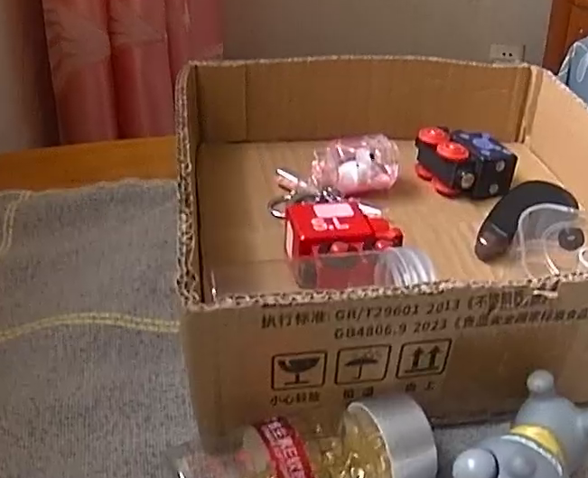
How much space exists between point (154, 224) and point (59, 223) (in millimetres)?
60

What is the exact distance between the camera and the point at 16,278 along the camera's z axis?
1.133ft

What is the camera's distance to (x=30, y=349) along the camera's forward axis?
301 mm

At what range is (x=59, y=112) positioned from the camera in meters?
0.706

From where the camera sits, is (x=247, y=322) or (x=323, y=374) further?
(x=323, y=374)

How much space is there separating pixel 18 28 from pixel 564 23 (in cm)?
105.6

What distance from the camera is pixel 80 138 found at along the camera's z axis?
707mm

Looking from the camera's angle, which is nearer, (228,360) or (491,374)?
(228,360)

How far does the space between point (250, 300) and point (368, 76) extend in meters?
0.267

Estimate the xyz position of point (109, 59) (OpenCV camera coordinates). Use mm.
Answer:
(-185, -192, 668)

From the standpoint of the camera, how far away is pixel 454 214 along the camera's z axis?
39.2 centimetres

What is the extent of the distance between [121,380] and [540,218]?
0.213m

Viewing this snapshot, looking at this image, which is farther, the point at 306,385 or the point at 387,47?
the point at 387,47

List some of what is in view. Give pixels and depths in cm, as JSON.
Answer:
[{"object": "black-and-blue car", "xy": [464, 161], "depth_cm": 39.3}, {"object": "red block", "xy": [333, 238], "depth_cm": 31.0}, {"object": "grey figurine", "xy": [527, 477], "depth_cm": 21.3}, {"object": "open cardboard box", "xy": [451, 332], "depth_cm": 24.4}]

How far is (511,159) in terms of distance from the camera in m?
0.401

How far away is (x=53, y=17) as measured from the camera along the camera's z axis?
2.095 feet

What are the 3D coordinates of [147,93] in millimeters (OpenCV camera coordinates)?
(-152, -159, 700)

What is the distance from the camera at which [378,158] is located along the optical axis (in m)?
0.391
